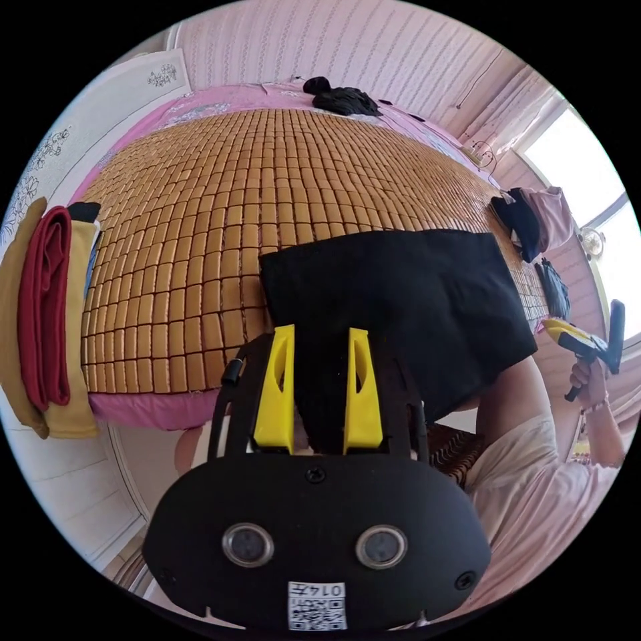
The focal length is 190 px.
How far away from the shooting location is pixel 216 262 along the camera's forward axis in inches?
7.59

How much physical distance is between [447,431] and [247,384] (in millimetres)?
465

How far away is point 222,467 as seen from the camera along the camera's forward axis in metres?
0.04

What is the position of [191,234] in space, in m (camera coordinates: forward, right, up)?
(0.197, -0.178, 0.123)

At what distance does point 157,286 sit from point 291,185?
0.806 feet

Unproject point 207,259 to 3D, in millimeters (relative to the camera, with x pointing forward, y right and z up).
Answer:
(192, -140, 80)

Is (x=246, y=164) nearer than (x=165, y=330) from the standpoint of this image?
No

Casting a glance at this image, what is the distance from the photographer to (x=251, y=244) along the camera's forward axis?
207 mm

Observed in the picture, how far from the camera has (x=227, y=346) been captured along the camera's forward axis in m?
0.17

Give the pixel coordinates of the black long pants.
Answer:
(401,300)

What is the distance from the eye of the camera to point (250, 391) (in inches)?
2.98

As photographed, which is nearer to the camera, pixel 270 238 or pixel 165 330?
pixel 165 330

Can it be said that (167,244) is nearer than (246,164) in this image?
Yes

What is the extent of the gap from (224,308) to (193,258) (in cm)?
8.5

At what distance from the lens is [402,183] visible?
333 mm

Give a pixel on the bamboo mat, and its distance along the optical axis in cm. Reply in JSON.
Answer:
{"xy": [200, 221], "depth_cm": 20.3}

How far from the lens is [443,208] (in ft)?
1.16

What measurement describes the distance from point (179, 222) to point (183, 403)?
9.46 inches

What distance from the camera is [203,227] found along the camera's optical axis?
202mm
